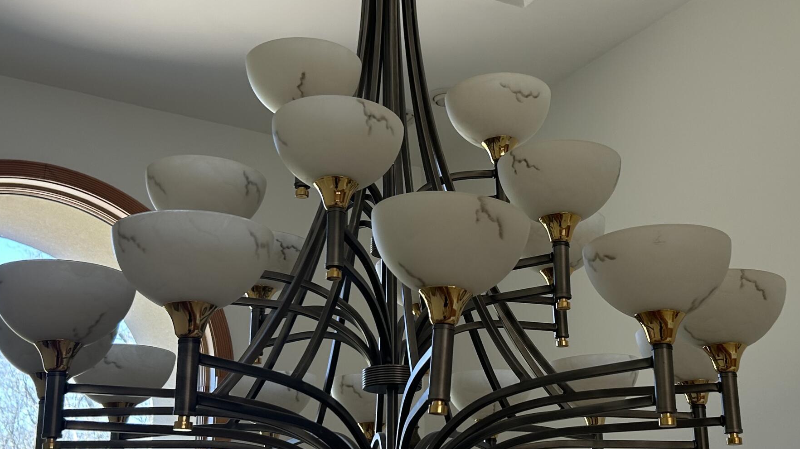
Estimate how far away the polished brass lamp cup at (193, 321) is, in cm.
135.0
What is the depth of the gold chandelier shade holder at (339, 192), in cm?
148.8
